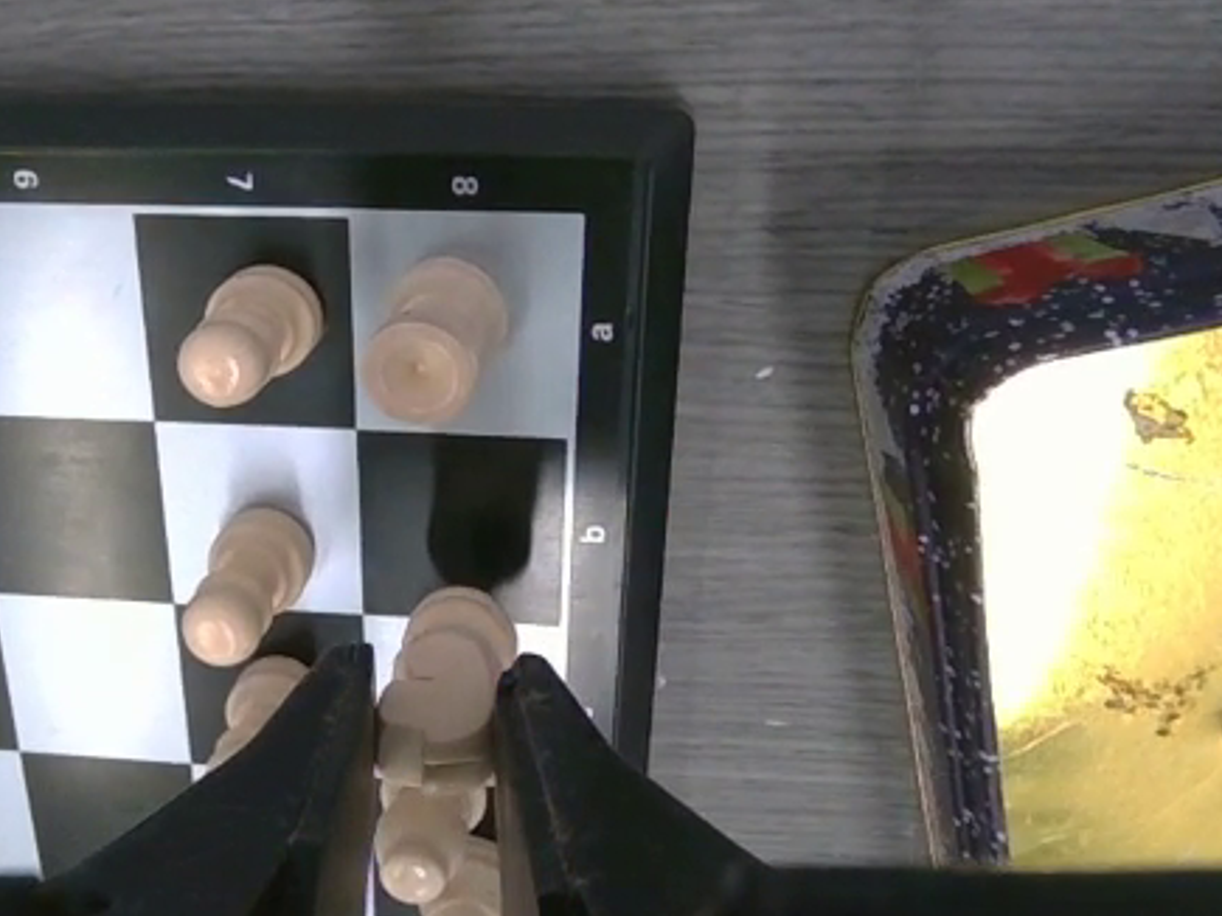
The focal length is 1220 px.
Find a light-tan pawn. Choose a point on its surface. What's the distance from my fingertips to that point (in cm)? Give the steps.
Where the fingertips would meet: at (429, 668), depth ~ 14.9 cm
Light-tan pawn: at (431, 349), depth ~ 14.4 cm
Forward = object depth - fingertip depth = 14.4 - 14.9 = -0.5 cm
Right of the fingertips ~ 0.0 cm
Down from the fingertips ~ -3.8 cm
Straight-line distance = sqrt(forward**2 + right**2 + down**2) = sqrt((-0.5)**2 + 0.0**2 + (-3.8)**2) = 3.8 cm
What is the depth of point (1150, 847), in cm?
20.9
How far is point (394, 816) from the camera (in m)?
0.150
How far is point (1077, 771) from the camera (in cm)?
20.5
